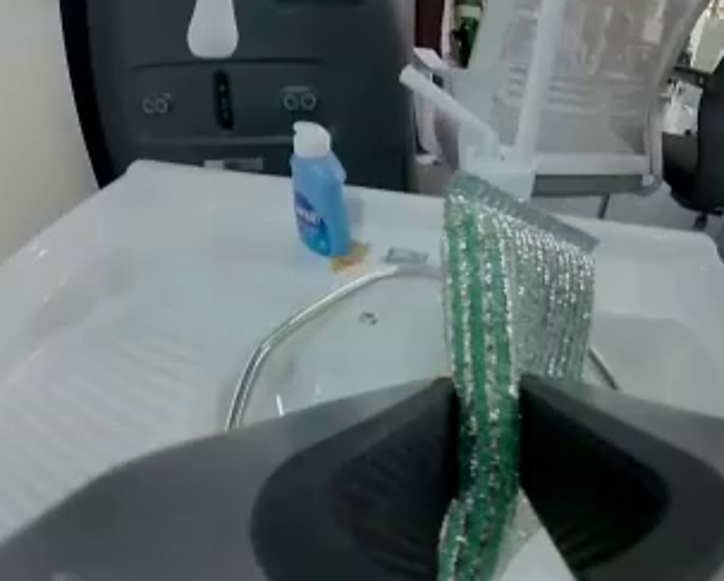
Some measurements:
[request] the depth at the spot at (321, 180)? (Unit: millimeters)
[reply] 290
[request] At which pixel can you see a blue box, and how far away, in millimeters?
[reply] No blue box in view
[request] Check whether the camera can see a blue bottle.
[reply] Yes
